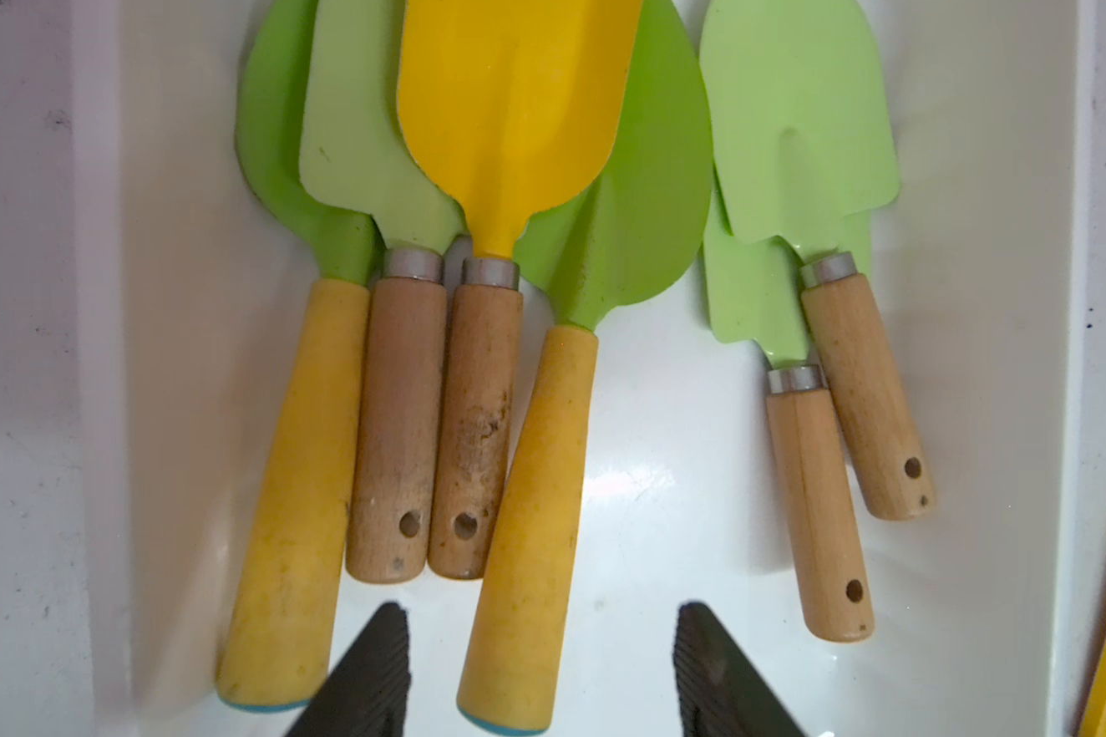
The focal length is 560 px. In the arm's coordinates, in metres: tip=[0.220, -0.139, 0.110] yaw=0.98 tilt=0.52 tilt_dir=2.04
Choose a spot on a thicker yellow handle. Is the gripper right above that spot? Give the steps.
Thicker yellow handle: at (517, 634)
Spot straight below the gripper: (474, 507)
Gap right in the picture ≈ 0.008 m
Gap up in the picture ≈ -0.025 m
Picture right, in the arm's axes = (cos(yaw), sin(yaw)) = (cos(0.98), sin(0.98)) = (0.557, 0.830)
Picture up, in the arm's axes = (-sin(yaw), cos(yaw)) = (-0.830, 0.557)
Move = gap right × picture right + gap up × picture up = 0.008 × (0.557, 0.830) + (-0.025) × (-0.830, 0.557) = (0.025, -0.007) m
Goal = tip + move = (0.220, -0.139) + (0.025, -0.007) = (0.245, -0.146) m
Length of the move = √(0.025² + (-0.007)²) = 0.026 m
Lined up (within 0.02 m)? 0.026 ≥ 0.02, so no
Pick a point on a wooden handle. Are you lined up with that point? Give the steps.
Wooden handle: at (807, 449)
Spot straight below the gripper: (474, 507)
Gap right in the picture ≈ 0.117 m
Gap up in the picture ≈ 0.007 m
Picture right, in the arm's axes = (cos(yaw), sin(yaw)) = (cos(0.98), sin(0.98)) = (0.557, 0.830)
Picture up, in the arm's axes = (-sin(yaw), cos(yaw)) = (-0.830, 0.557)
Move = gap right × picture right + gap up × picture up = 0.117 × (0.557, 0.830) + 0.007 × (-0.830, 0.557) = (0.059, 0.101) m
Goal = tip + move = (0.220, -0.139) + (0.059, 0.101) = (0.279, -0.038) m
Length of the move = √(0.059² + 0.101²) = 0.117 m
Lined up (within 0.02 m)? 0.117 ≥ 0.02, so no
